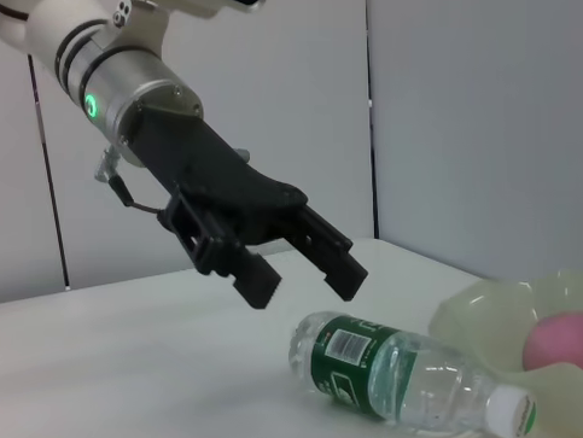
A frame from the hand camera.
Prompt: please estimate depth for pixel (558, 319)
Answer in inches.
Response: 19.6 in

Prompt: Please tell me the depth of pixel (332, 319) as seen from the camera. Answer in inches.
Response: 20.3 in

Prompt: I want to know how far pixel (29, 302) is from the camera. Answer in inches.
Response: 32.2 in

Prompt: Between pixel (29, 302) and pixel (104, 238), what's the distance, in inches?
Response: 4.7 in

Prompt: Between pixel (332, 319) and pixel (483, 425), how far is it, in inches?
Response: 5.1 in

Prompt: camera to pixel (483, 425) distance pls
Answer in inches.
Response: 17.1 in

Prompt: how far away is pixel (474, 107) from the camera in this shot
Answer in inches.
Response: 30.2 in

